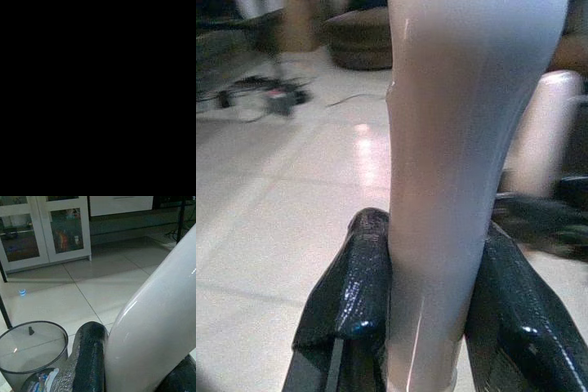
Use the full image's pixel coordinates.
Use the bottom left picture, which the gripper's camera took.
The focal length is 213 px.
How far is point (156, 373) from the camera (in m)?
0.060
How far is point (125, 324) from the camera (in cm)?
5.9
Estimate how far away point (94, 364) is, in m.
0.062
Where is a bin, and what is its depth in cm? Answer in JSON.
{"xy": [30, 354], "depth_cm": 82.3}
